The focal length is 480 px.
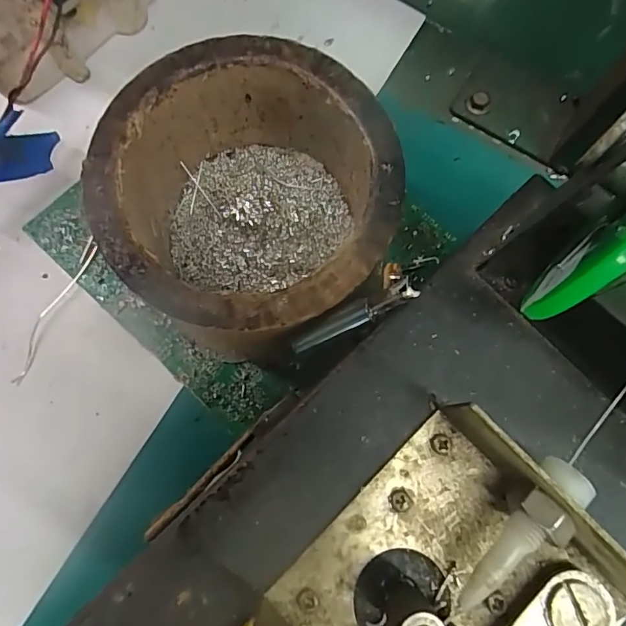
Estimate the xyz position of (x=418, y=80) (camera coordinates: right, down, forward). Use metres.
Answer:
(0.049, -0.107, 0.219)

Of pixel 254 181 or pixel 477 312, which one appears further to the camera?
pixel 254 181

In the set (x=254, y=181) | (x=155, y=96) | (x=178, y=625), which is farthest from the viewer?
(x=254, y=181)

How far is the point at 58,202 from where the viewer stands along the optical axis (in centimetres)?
20.3

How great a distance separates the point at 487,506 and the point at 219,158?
0.526 ft

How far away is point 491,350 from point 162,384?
0.124 meters

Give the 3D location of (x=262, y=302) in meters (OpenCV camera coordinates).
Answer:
(-0.014, -0.003, 0.137)

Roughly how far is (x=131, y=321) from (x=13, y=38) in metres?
0.125

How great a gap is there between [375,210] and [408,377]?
0.166ft

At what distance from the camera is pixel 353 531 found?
4.56 inches

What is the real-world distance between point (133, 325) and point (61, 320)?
0.029 metres

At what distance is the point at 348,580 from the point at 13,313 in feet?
0.536

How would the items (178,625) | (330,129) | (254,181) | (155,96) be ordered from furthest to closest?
(254,181)
(330,129)
(155,96)
(178,625)

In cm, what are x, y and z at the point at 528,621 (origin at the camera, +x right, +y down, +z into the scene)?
(4.7, 6.8, 10.7)

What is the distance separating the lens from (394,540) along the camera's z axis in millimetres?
115

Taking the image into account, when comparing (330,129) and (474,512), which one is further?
(330,129)

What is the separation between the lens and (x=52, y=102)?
217mm

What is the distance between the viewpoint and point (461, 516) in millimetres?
117

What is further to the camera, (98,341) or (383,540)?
(98,341)

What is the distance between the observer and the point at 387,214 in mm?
142

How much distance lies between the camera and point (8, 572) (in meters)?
0.174

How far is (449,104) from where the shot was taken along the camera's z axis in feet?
0.708

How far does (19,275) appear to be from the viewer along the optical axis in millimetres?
198
